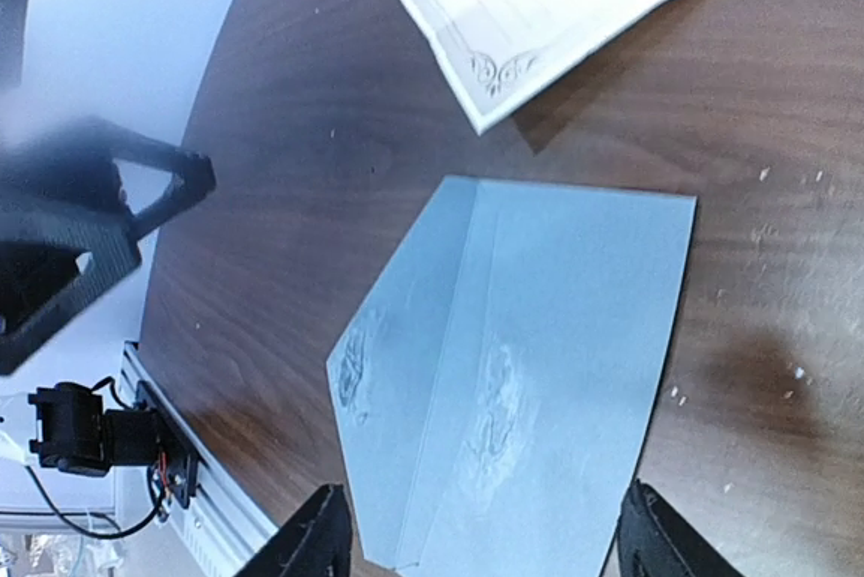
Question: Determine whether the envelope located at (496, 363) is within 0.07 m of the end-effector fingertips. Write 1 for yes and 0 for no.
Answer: 0

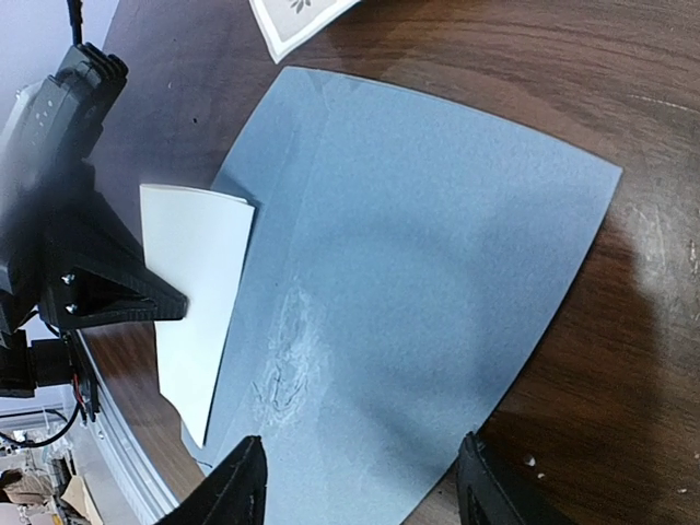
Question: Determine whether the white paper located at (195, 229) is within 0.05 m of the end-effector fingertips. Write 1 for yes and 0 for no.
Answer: 0

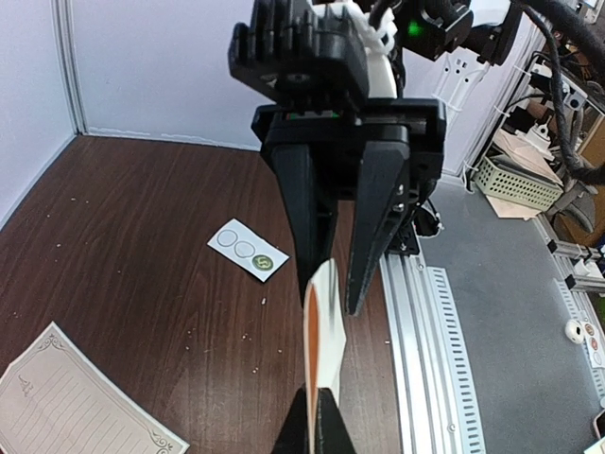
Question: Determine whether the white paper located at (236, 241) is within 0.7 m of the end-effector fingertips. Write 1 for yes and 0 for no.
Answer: 1

